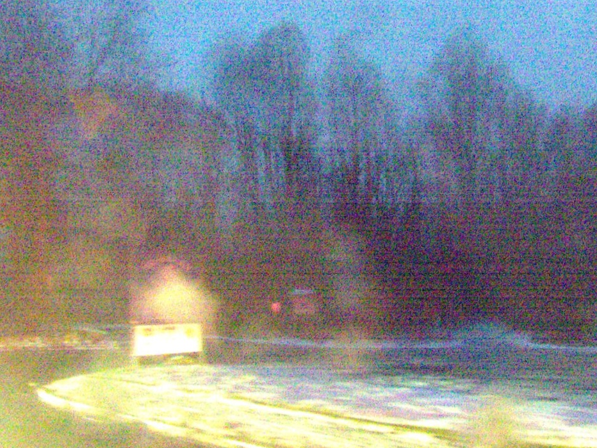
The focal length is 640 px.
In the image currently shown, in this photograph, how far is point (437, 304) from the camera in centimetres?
3315

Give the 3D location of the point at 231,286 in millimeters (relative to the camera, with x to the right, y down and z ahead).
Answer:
(-3525, 3338, 35242)

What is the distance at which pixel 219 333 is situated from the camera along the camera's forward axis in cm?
3542

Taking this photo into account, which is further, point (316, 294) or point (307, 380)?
point (316, 294)

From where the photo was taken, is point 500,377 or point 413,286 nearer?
point 500,377

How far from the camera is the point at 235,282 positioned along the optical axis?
35.2m

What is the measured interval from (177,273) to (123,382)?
10.4ft

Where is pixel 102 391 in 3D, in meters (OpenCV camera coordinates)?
(-3.23, 2.73, 11.01)

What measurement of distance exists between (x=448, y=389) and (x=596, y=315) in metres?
29.2

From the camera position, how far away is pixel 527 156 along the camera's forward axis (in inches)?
1860

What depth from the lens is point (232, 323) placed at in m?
37.9

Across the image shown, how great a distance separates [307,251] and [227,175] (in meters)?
28.1

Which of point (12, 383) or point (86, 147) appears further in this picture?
point (86, 147)

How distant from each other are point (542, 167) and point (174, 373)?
36.3 m

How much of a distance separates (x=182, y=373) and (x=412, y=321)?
19914 mm

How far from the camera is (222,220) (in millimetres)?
64347

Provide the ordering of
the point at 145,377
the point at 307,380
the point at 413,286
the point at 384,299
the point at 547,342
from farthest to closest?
the point at 547,342, the point at 413,286, the point at 384,299, the point at 307,380, the point at 145,377

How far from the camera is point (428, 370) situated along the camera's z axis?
52.8 feet

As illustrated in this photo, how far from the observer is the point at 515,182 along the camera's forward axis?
48597 mm

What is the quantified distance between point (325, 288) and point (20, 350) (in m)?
14.8

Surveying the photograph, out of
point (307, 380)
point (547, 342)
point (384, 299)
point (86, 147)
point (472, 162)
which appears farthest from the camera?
point (472, 162)

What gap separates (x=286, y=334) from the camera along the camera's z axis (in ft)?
110

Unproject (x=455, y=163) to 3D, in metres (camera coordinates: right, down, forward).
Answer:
(11.47, -4.36, 46.19)
